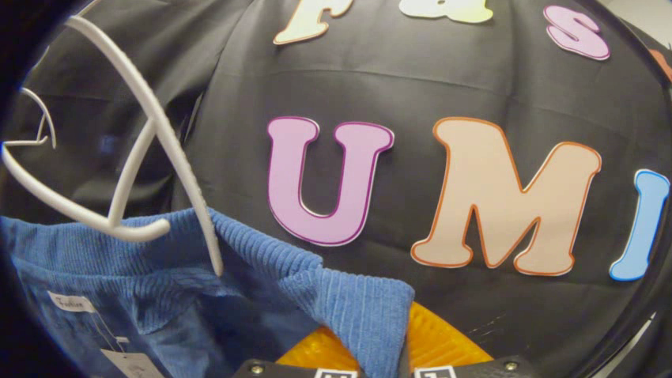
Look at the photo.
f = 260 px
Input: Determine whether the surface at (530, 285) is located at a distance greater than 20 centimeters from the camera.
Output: Yes.
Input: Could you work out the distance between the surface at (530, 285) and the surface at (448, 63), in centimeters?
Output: 53.1 centimeters.
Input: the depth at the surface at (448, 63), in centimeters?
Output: 41.3 centimeters.
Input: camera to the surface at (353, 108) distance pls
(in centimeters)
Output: 47.6 centimeters.
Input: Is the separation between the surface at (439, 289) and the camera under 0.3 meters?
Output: No.
